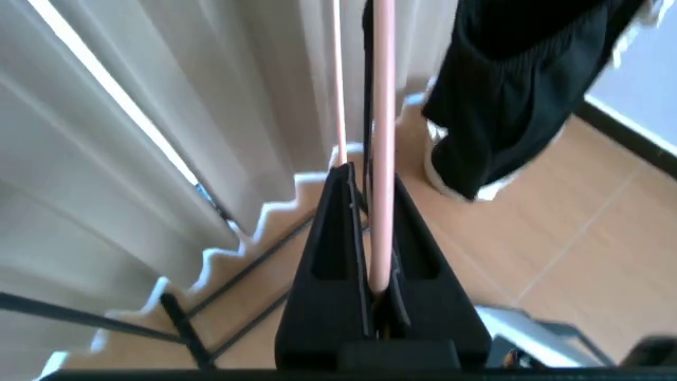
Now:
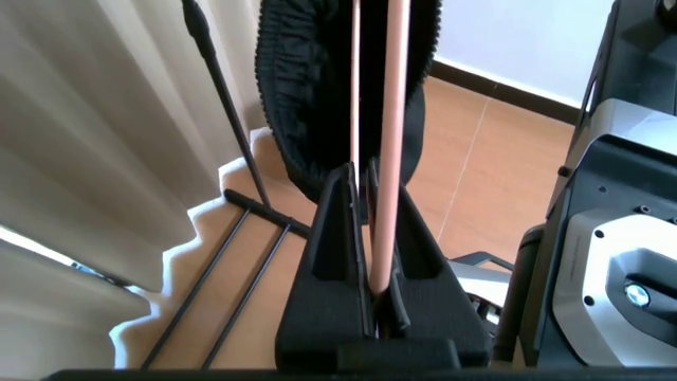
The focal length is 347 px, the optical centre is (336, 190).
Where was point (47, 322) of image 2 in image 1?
[166, 225]
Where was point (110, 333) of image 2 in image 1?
[203, 252]
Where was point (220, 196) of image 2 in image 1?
[326, 171]
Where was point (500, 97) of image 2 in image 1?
[662, 167]
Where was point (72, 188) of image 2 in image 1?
[219, 127]
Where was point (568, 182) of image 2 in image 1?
out of view
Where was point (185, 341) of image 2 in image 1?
[256, 285]
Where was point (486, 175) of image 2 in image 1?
[607, 246]
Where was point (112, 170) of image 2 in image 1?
[253, 122]
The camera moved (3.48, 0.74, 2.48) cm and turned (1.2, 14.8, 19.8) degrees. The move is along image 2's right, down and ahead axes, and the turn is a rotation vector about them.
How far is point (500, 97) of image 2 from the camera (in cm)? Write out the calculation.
Match in image 1: (662, 167)
Lens distortion: small
Corrected for the turn = (662, 167) rotated by (-1.2, -14.8, -19.8) degrees = (504, 101)
Disparity in x = 504 - 500 = 4 px, too small to triangulate
Depth ≈ 150.6 cm
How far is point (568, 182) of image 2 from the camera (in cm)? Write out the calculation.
Match in image 1: out of view, so can't triangulate
Depth ≈ 33.8 cm
